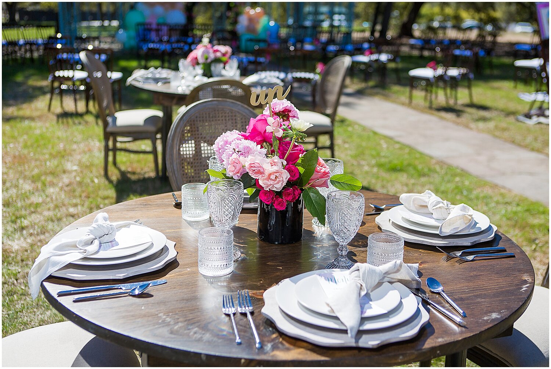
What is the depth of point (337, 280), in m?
1.160
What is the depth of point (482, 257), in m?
1.517
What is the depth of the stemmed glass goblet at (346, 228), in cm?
143.1
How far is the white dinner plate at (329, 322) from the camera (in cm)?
111.0
